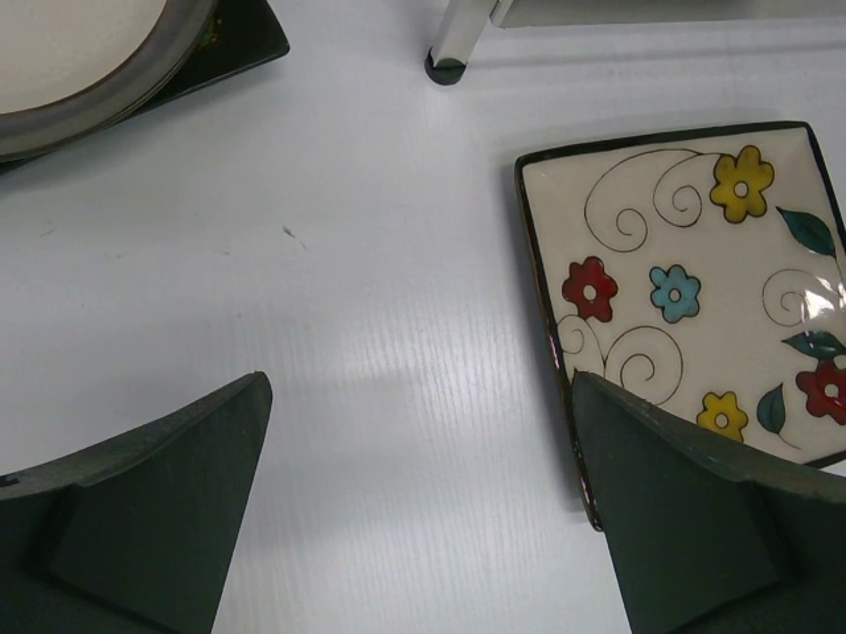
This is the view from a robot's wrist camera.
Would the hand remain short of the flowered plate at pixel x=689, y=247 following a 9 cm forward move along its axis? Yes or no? Yes
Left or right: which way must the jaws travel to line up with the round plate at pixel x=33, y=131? Left
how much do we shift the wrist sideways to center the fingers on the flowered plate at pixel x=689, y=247 Right 16.1 cm
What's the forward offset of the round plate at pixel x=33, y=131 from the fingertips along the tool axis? Approx. 11.9 cm
